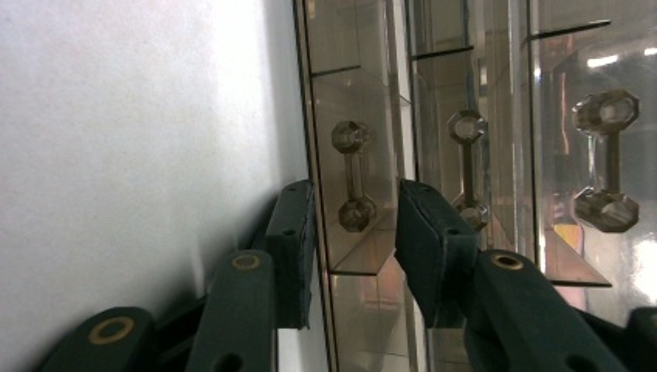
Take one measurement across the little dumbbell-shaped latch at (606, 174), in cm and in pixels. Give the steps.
Actual size ≈ 3.4 cm
Endpoints: (606, 92), (606, 231)
Size in the image = 231 - 92 = 139 px
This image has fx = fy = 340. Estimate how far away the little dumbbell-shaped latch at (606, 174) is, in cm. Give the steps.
Distance = focal length × actual size / size in the image = 340 × 3.4 / 139 = 8.3 cm
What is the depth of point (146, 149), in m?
0.060
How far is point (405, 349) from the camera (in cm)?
11.3
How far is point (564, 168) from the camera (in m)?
0.093
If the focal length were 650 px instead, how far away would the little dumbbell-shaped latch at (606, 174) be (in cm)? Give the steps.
Distance = focal length × actual size / size in the image = 650 × 3.4 / 139 = 15.9 cm
